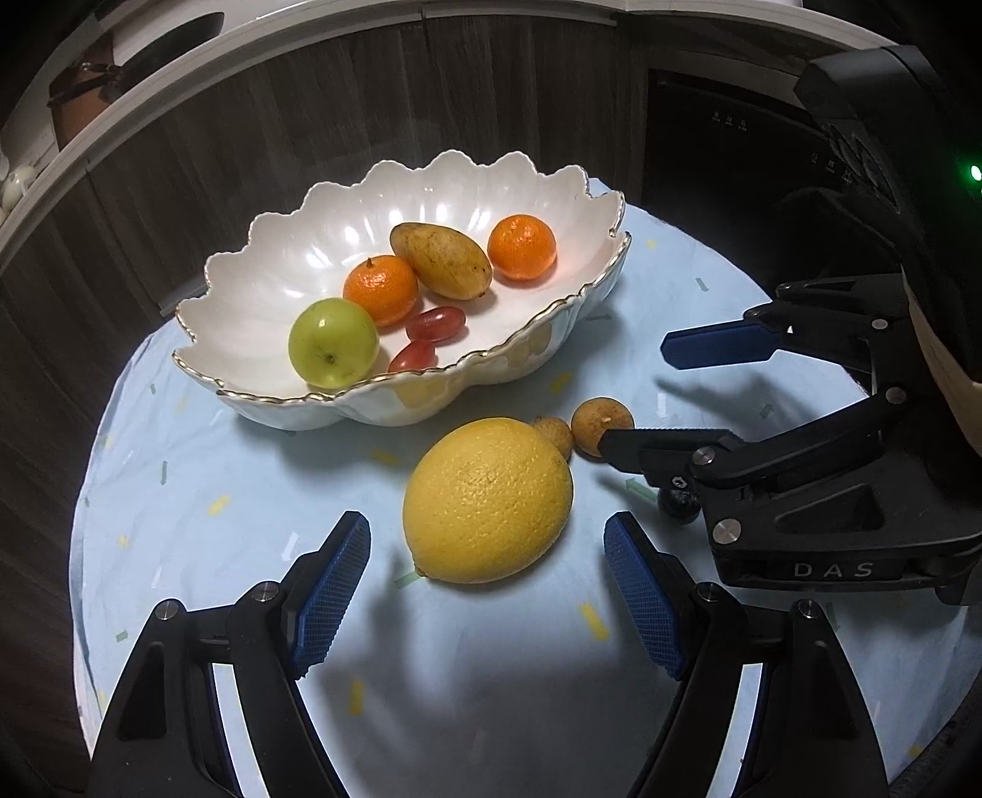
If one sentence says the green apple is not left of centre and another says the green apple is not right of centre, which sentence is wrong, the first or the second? the first
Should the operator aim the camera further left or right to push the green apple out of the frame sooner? right
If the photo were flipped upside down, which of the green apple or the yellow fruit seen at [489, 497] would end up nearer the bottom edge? the green apple
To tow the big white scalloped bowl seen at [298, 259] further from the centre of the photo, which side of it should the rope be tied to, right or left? left
